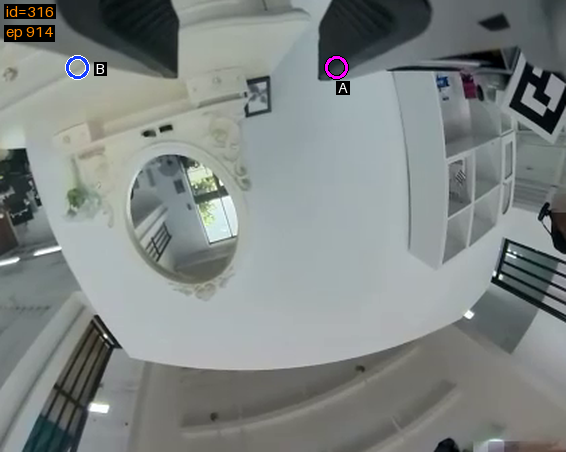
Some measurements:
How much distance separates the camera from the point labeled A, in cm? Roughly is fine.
7 cm
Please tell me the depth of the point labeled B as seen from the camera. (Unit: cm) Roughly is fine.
19 cm
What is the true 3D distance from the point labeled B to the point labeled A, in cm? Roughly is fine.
49 cm
